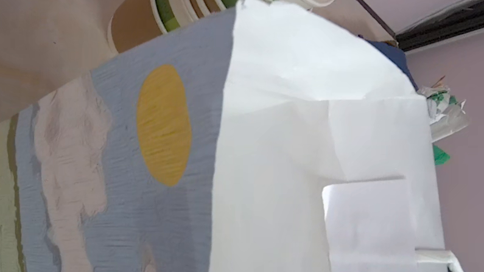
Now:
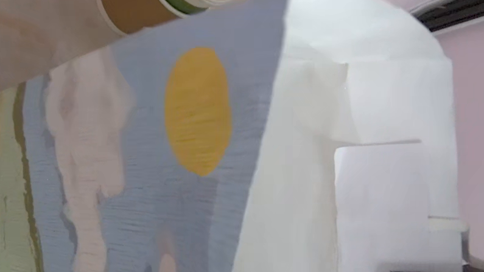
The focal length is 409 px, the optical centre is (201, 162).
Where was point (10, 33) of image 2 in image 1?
[20, 85]
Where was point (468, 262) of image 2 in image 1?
moved
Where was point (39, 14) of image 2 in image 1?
[49, 61]
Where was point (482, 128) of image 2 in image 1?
out of view
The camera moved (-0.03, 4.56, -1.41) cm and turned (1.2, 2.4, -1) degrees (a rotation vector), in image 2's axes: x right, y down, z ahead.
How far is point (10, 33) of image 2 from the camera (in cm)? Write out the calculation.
Match in image 1: (20, 85)
Lens distortion: small, but non-square pixels can throw off triangulation
Estimated depth ≈ 33.6 cm
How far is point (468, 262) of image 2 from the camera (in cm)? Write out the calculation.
Match in image 1: it moved, so can't triangulate
Estimated depth ≈ 17.1 cm
